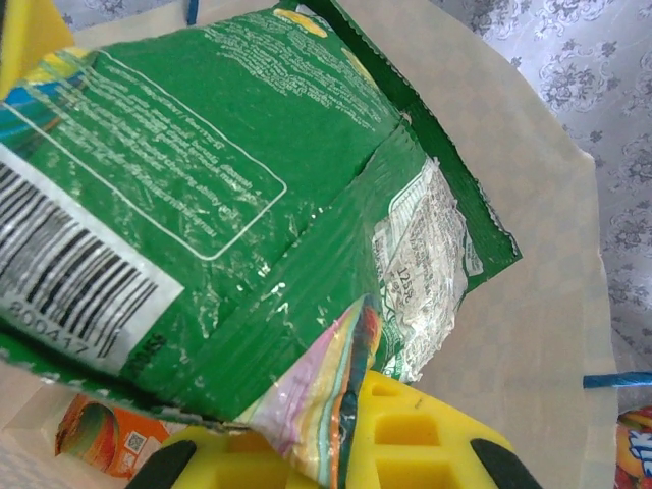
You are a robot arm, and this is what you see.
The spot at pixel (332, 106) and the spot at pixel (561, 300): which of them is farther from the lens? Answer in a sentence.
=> The more distant is the spot at pixel (561, 300).
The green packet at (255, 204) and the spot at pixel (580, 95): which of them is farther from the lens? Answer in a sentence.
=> The more distant is the spot at pixel (580, 95).
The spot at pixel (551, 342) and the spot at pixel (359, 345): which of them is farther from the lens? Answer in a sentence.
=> The more distant is the spot at pixel (551, 342).
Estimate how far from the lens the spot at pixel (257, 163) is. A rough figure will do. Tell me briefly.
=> 7 centimetres.
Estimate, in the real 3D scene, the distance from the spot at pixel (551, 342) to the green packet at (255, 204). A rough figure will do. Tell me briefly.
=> Best guess: 16 centimetres.
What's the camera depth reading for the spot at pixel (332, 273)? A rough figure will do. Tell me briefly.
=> Roughly 6 centimetres from the viewpoint.
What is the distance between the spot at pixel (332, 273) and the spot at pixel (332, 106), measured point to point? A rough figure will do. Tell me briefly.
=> 4 centimetres or so.
